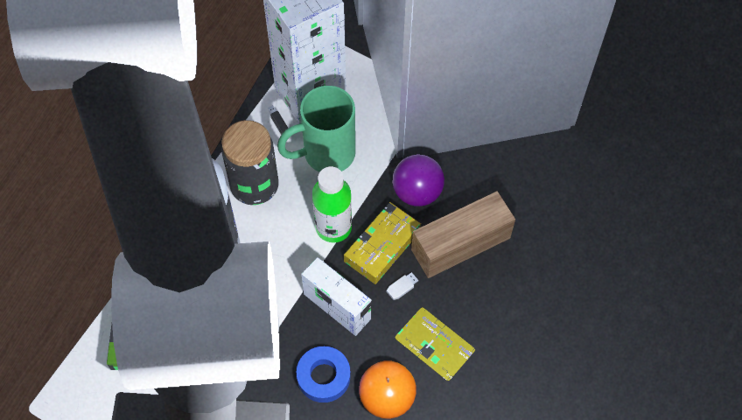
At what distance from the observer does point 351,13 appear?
1.584 meters

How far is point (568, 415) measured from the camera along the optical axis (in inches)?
52.17

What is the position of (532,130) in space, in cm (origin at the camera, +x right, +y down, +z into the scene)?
(21.6, -10.6, 148.4)

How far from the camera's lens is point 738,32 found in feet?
5.160

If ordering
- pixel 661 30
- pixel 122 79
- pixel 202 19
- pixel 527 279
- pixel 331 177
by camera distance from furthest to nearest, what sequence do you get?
pixel 202 19
pixel 661 30
pixel 527 279
pixel 331 177
pixel 122 79

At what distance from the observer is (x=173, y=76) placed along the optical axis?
2.226 ft

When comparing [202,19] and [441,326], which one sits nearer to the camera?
[441,326]

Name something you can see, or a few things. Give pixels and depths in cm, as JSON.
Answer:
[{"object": "bottle", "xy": [332, 206], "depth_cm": 133.4}, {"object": "plug", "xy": [277, 120], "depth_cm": 148.8}]

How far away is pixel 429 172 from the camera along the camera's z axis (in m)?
1.397

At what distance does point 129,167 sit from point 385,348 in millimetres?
732

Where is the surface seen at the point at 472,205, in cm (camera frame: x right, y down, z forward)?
(12.6, -0.6, 138.6)

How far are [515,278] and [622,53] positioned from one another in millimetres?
382

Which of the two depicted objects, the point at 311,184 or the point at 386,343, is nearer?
the point at 386,343

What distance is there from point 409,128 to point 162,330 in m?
0.762

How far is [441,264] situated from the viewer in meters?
1.384

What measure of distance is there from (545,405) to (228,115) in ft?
4.023

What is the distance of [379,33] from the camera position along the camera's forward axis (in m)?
1.422

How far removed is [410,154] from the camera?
4.823 feet
